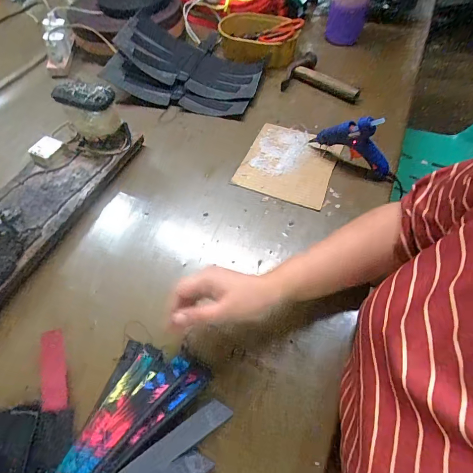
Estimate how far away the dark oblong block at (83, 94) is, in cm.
53.7
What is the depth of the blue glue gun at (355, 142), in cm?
55.5
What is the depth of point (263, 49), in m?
0.774
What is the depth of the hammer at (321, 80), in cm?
73.9
